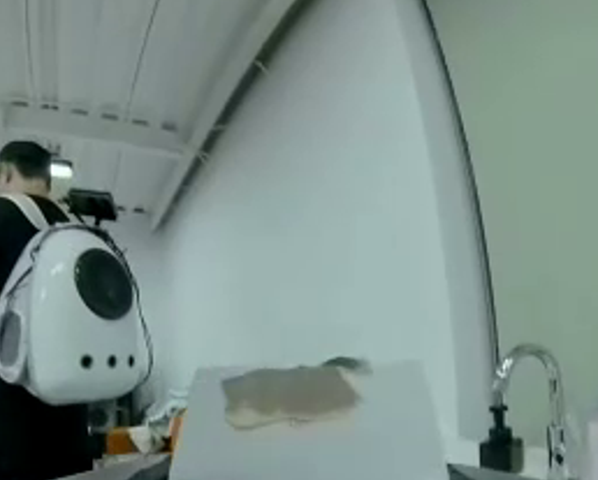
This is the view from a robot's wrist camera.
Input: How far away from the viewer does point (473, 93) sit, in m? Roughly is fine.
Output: 1.03 m
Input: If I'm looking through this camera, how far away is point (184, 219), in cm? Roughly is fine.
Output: 332 cm
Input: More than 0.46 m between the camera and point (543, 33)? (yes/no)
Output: Yes
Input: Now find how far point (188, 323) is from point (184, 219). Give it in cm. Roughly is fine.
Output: 106 cm
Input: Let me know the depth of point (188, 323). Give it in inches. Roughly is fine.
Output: 109 in
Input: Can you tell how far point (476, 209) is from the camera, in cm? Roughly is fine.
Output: 98 cm
